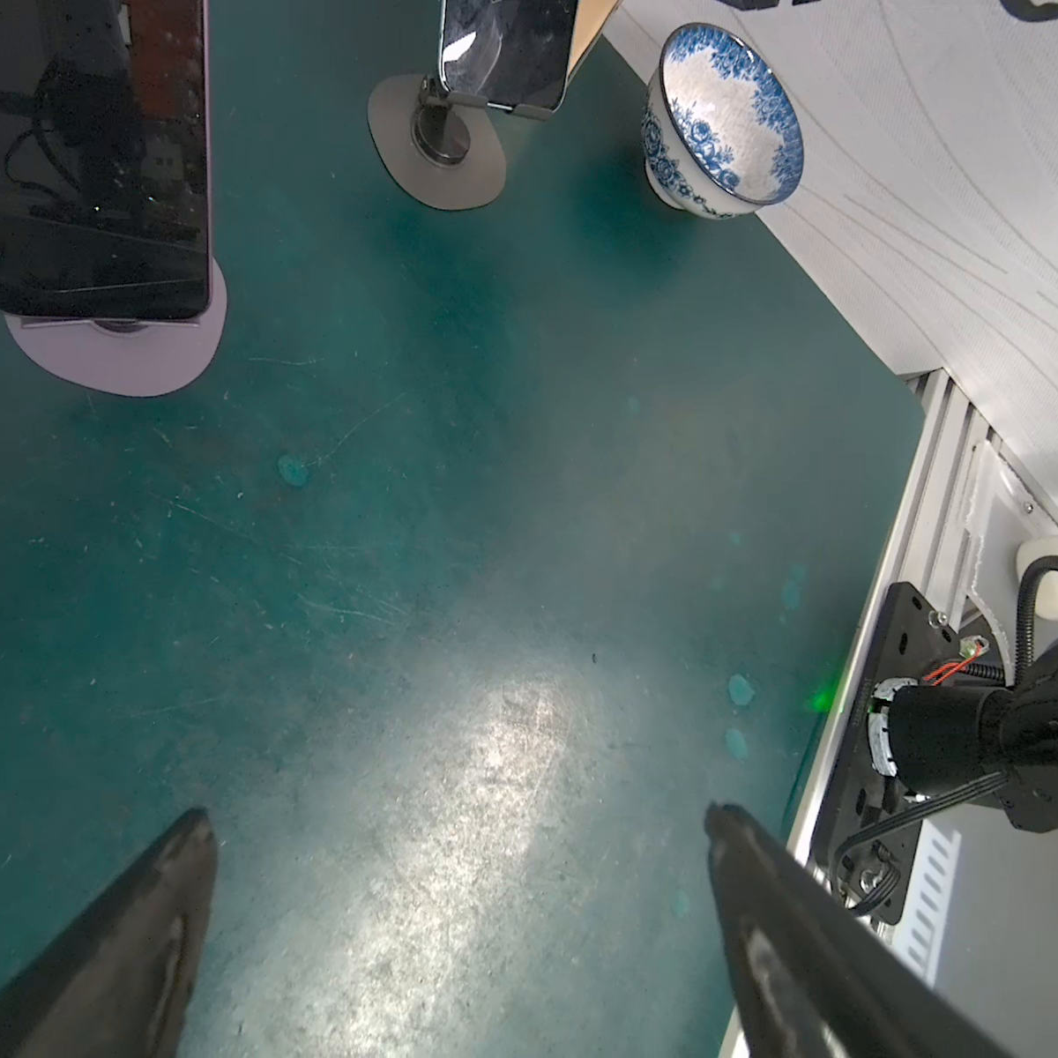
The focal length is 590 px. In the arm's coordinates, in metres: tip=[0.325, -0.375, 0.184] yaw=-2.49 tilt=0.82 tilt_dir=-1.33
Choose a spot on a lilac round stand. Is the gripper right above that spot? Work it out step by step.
Lilac round stand: pixel (145, 361)
Where the gripper would land: (293, 747)
Offset right in the image ~ -0.073 m
Offset up in the image ~ 0.150 m
Image right, in the arm's axes = (cos(yaw), sin(yaw)) = (cos(-2.49), sin(-2.49)) = (-0.795, -0.606)
Image up, in the arm's axes = (-sin(yaw), cos(yaw)) = (0.606, -0.795)
Move = offset right * image right + offset up * image up = -0.073 * (-0.795, -0.606) + 0.150 * (0.606, -0.795) = (0.149, -0.075) m
New position = tip + move = (0.325, -0.375) + (0.149, -0.075) = (0.474, -0.450) m
Distance to move = sqrt(0.149**2 + (-0.075)**2) = 0.167 m
Lined up (within 0.02 m)? 0.167 >= 0.02, so no
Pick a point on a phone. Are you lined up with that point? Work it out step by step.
Phone: pixel (55, 93)
Where the gripper would land: (293, 747)
Offset right in the image ~ -0.089 m
Offset up in the image ~ 0.166 m
Image right, in the arm's axes = (cos(yaw), sin(yaw)) = (cos(-2.49), sin(-2.49)) = (-0.795, -0.606)
Image up, in the arm's axes = (-sin(yaw), cos(yaw)) = (0.606, -0.795)
Move = offset right * image right + offset up * image up = -0.089 * (-0.795, -0.606) + 0.166 * (0.606, -0.795) = (0.171, -0.078) m
New position = tip + move = (0.325, -0.375) + (0.171, -0.078) = (0.496, -0.453) m
Distance to move = sqrt(0.171**2 + (-0.078)**2) = 0.188 m
Lined up (within 0.02 m)? 0.188 >= 0.02, so no
